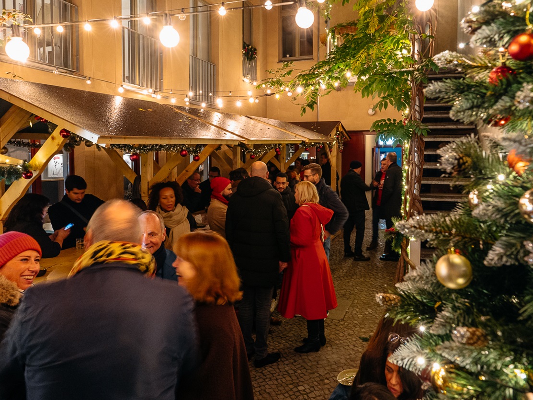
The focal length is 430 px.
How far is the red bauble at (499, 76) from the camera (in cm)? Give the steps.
Edge pixels: (488, 82), (512, 68)
True size ≈ 7.2 cm
Size in the image = sqrt((512 - 488)^2 + (82 - 68)^2) = 28 px
Depth = focal length * true size / size in the image = 430 * 7.2 / 28 = 110.6 cm
